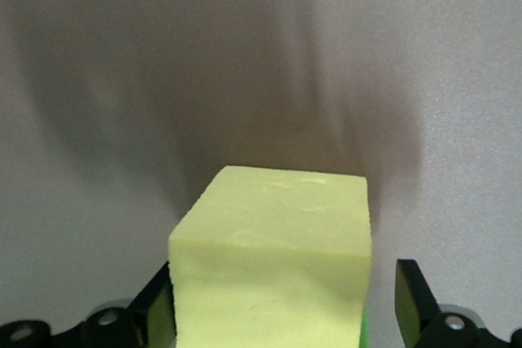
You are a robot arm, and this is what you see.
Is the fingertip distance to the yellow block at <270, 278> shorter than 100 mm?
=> Yes
